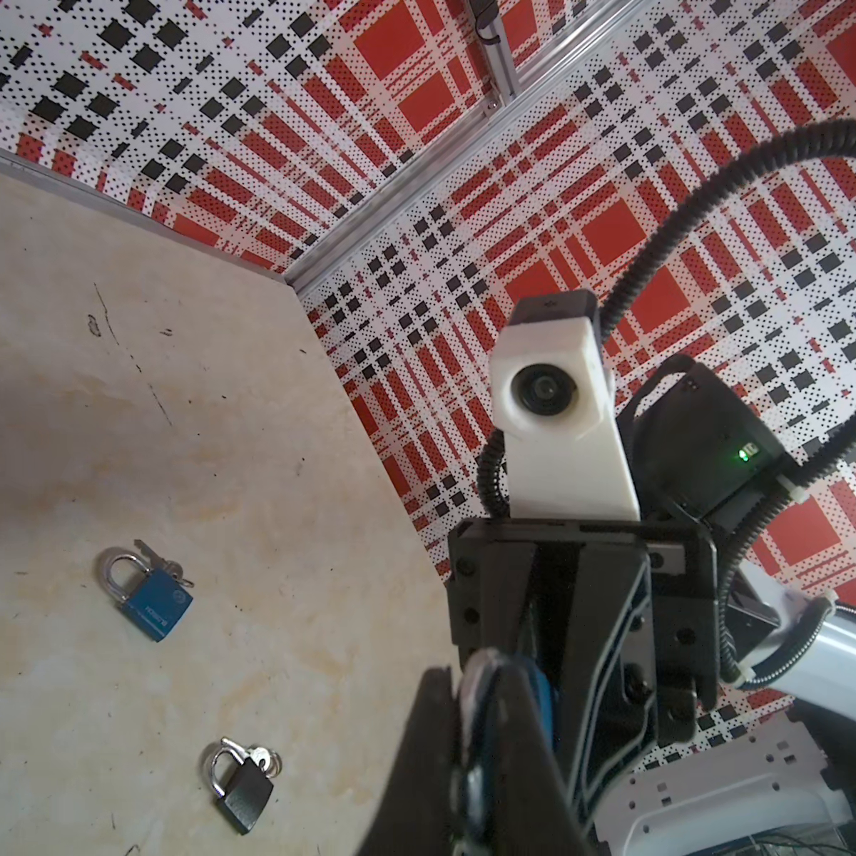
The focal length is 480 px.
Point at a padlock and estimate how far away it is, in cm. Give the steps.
Pixel: (155, 604)
Edges: (109, 550), (181, 616)
Span in the image = √((181 − 109)² + (616 − 550)²) = 98 px
True span ≈ 6.6 cm
Distance = focal length × true span ÷ span in the image = 480 × 6.6 ÷ 98 = 32.3 cm
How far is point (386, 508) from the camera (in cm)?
70.0
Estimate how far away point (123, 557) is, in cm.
34.3
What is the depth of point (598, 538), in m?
0.17
